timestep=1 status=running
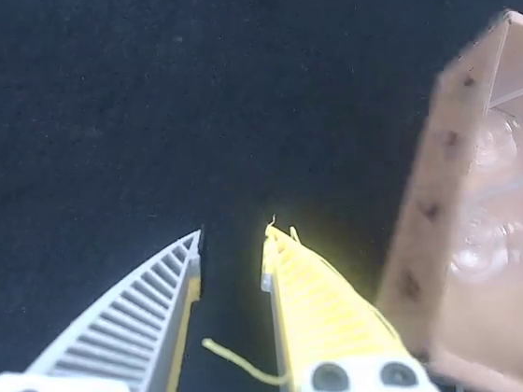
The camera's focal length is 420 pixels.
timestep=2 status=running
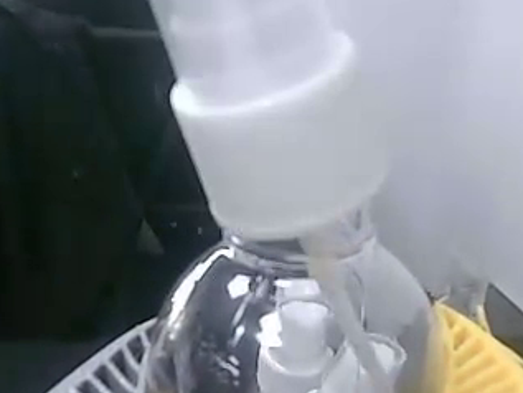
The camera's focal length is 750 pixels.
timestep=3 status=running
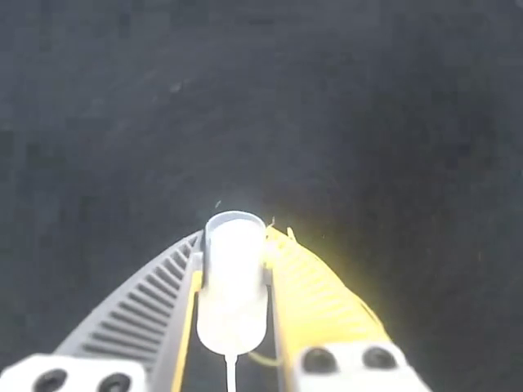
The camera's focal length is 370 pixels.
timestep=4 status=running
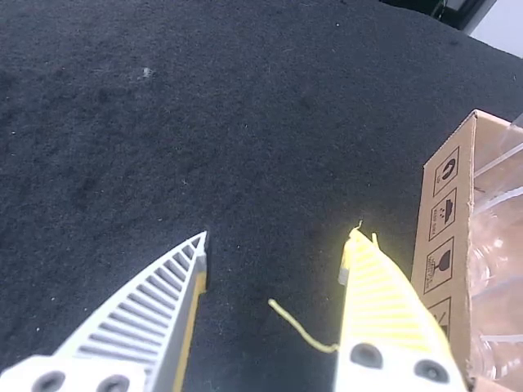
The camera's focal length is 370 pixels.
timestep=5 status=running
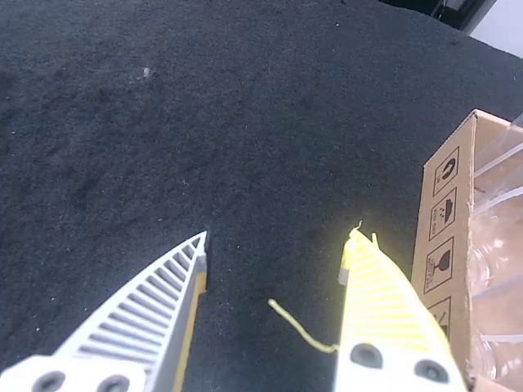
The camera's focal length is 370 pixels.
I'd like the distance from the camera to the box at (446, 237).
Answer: 17.9 cm
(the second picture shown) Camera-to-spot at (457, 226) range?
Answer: 160.7 cm
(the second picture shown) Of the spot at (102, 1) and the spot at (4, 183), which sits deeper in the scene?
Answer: the spot at (102, 1)
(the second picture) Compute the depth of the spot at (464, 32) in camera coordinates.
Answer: 158.3 cm
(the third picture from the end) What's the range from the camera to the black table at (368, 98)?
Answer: 12.4 cm
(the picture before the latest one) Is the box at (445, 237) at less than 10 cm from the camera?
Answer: no
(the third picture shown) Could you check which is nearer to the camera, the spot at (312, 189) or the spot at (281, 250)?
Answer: the spot at (281, 250)
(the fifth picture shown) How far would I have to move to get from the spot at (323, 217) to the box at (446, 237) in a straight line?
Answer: 6.2 cm
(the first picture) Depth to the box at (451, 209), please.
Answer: 16.5 cm
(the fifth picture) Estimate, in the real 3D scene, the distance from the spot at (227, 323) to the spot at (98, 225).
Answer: 7.8 cm
